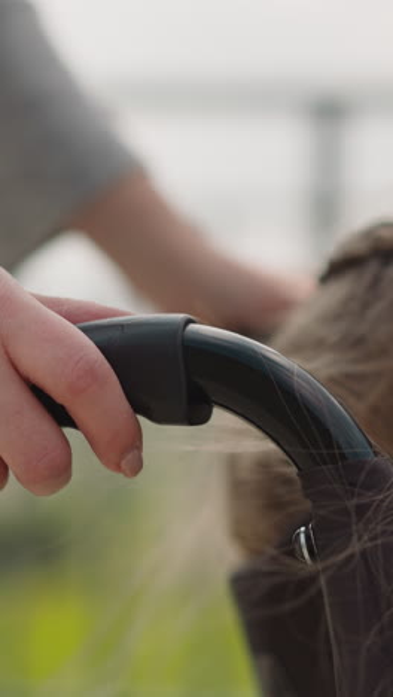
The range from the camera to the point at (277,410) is 21.9 in.
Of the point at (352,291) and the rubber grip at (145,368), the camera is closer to the rubber grip at (145,368).
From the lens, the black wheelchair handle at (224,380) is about 21.9 in away.
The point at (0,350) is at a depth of 22.2 in.
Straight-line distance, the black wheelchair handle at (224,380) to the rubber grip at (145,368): 0.9 in.
